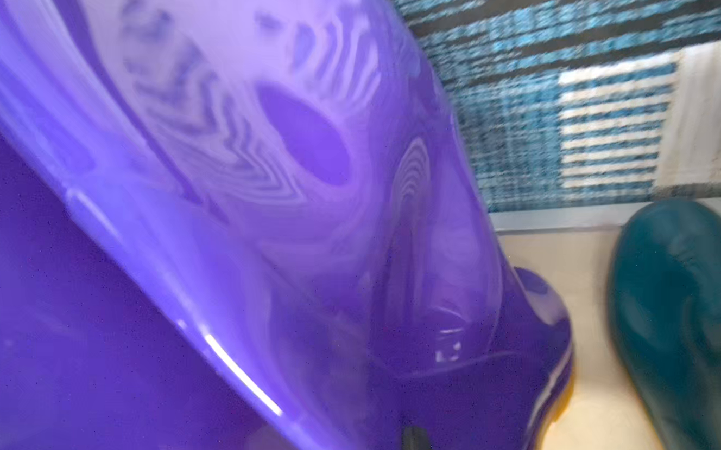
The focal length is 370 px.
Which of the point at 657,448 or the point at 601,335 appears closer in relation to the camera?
the point at 657,448

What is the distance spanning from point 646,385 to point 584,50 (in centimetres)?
19.7

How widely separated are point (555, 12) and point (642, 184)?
0.158m

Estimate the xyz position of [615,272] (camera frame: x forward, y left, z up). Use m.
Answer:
(0.224, -0.168, -0.029)

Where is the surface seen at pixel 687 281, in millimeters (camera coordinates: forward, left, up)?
(176, -173, -28)

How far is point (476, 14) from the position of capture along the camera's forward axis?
0.804ft

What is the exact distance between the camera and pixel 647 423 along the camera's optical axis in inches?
7.59

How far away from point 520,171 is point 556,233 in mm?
61

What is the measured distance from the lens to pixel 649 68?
230 mm

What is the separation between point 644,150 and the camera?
0.881ft

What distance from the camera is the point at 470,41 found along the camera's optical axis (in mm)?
258

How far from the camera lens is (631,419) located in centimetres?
19.8

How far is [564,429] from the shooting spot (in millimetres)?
209

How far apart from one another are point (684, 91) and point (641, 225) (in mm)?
91

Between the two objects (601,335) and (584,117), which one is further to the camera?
(584,117)

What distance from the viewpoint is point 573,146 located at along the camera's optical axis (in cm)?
28.7

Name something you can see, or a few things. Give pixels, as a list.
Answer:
- purple boot (150, 274)

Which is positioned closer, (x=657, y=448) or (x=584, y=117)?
(x=657, y=448)
